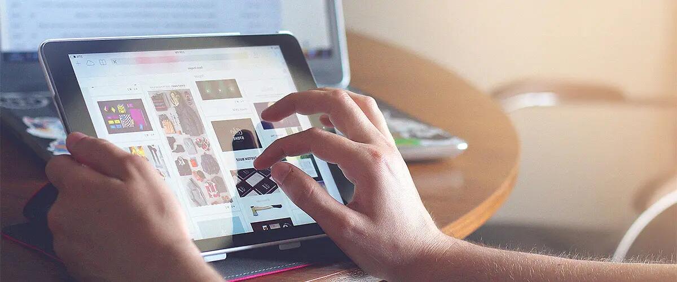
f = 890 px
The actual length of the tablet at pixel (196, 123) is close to 23 cm.
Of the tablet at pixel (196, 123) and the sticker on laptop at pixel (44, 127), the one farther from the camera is the sticker on laptop.
